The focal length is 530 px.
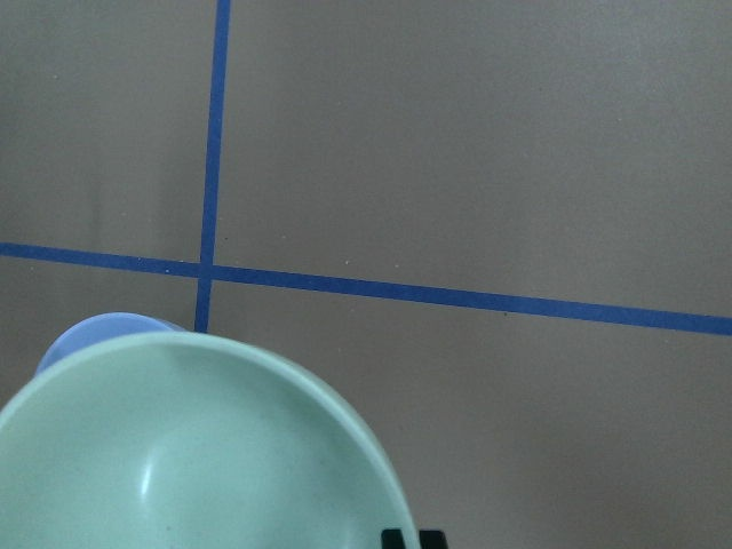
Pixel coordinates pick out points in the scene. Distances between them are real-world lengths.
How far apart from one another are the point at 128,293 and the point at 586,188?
1.016 ft

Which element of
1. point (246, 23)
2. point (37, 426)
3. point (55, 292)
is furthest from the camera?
point (55, 292)

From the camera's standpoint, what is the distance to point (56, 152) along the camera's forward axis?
0.384 metres

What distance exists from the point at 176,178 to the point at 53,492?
0.232 meters

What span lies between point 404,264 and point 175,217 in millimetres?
162

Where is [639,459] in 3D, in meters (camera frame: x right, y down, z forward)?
(0.158, 0.108, 0.304)

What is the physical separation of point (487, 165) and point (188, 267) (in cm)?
21.0

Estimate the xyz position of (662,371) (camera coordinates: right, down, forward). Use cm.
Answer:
(17.0, 5.6, 30.1)

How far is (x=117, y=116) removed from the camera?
1.223 ft

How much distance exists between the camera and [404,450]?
33.3cm

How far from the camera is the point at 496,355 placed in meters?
0.321

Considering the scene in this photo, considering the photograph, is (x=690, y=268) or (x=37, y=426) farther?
(x=690, y=268)

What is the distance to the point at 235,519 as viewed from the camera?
0.625ft

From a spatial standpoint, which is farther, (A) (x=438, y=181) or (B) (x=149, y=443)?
(A) (x=438, y=181)

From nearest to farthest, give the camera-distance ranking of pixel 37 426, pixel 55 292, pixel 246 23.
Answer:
1. pixel 37 426
2. pixel 246 23
3. pixel 55 292

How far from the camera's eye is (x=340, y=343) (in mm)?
341

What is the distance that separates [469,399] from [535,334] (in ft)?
0.186

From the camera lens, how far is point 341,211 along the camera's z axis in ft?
1.114

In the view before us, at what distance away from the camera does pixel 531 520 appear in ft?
1.042

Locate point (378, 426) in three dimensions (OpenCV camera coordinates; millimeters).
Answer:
(7, 98, 336)

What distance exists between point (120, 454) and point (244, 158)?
0.217 metres

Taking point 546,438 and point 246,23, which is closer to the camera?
point 546,438

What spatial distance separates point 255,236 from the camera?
35.2cm
